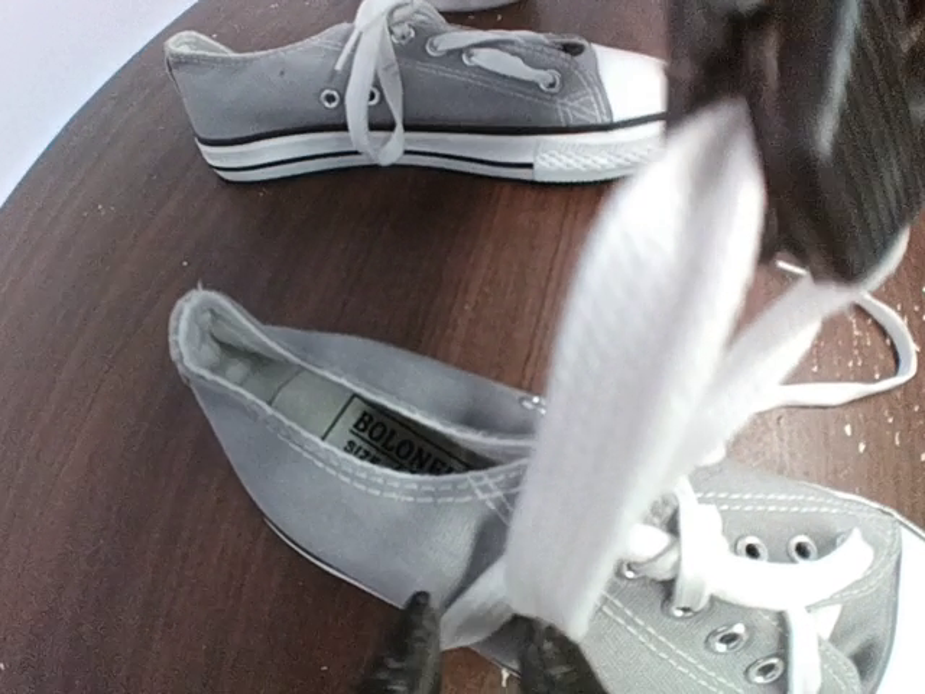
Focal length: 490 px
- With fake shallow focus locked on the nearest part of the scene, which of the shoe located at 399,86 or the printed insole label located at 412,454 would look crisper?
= the printed insole label
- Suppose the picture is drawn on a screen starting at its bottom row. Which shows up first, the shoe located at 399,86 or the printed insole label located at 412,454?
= the printed insole label
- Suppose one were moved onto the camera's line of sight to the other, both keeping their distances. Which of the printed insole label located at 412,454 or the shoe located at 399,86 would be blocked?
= the shoe
